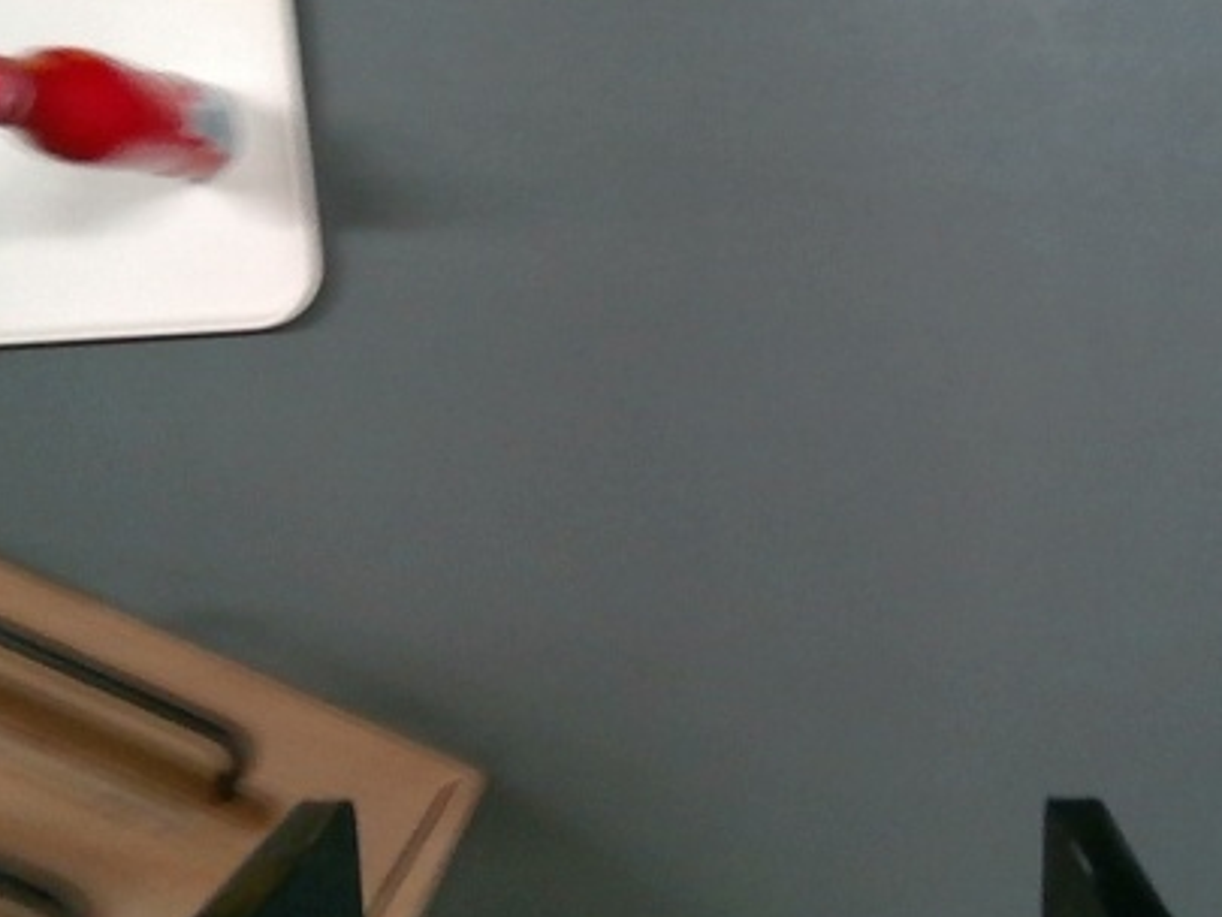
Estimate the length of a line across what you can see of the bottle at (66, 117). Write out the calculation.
Actual size ≈ 4.5 cm
Opposite edges: (56, 154), (86, 53)
Size in pixels = sqrt((86 - 56)^2 + (154 - 53)^2) = 105 px
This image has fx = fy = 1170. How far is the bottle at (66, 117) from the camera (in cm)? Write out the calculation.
Distance = focal length * actual size / size in pixels = 1170 * 4.5 / 105 = 50.1 cm
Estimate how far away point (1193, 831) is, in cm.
68.3
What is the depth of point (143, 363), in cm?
62.9
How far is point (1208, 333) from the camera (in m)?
0.646
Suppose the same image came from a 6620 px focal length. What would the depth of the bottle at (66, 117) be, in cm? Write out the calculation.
Distance = focal length * actual size / size in pixels = 6620 * 4.5 / 105 = 283.7 cm
